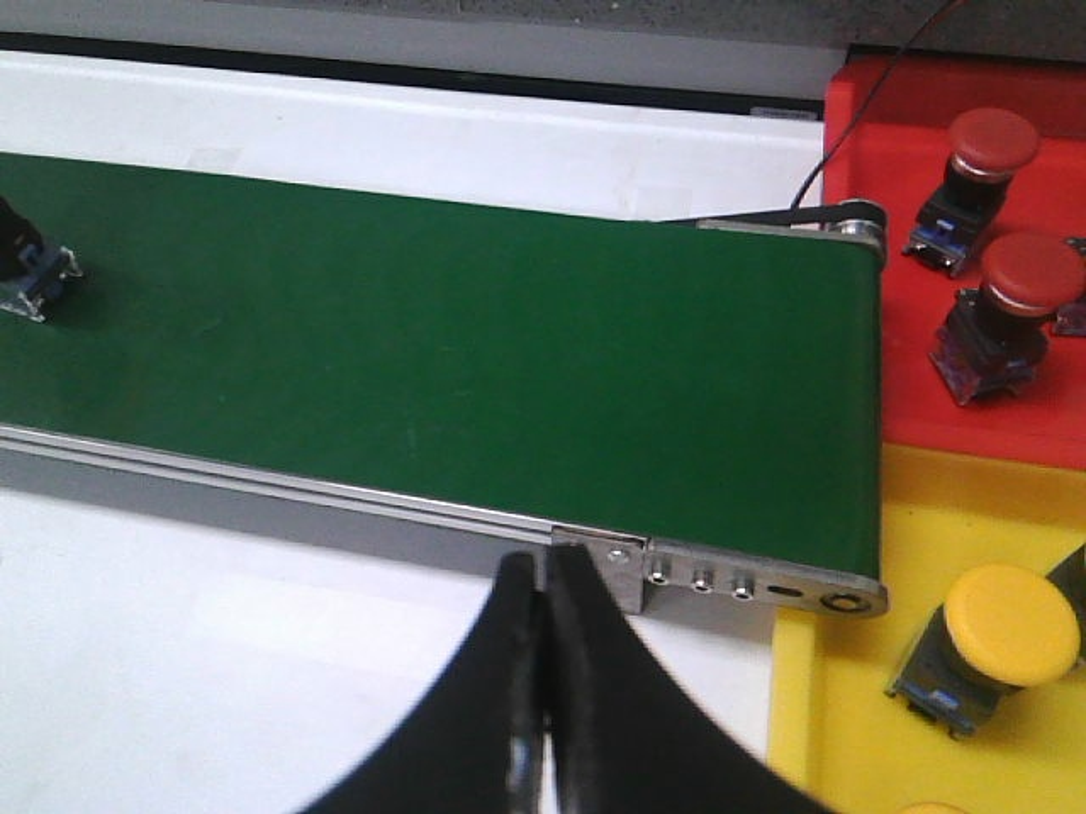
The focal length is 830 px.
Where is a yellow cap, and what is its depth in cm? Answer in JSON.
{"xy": [1012, 626], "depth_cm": 25.5}
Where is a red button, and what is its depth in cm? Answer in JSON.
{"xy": [993, 139], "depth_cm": 37.1}
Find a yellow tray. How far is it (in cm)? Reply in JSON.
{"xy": [845, 741], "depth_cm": 31.0}
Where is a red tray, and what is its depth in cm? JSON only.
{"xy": [891, 160], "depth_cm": 47.8}
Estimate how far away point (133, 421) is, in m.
0.329
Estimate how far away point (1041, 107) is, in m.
0.461
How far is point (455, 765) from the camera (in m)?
0.066
